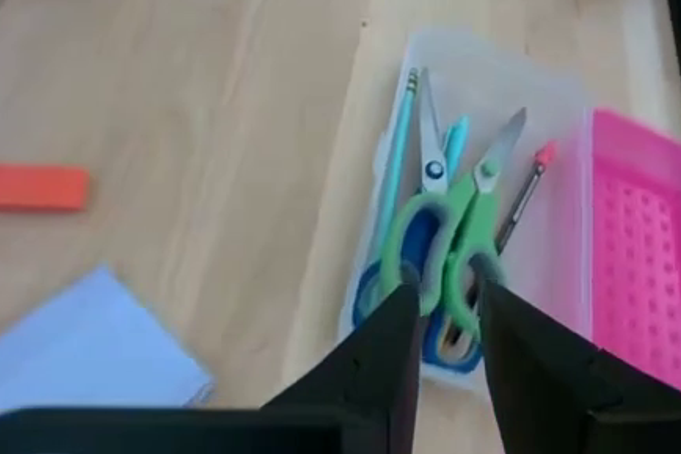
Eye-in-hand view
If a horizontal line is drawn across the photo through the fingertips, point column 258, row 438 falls below it.
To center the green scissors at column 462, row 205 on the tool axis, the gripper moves 2 centimetres right and 4 centimetres down.
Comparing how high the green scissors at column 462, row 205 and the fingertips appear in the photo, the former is higher.
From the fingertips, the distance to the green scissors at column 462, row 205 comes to 17 centimetres.
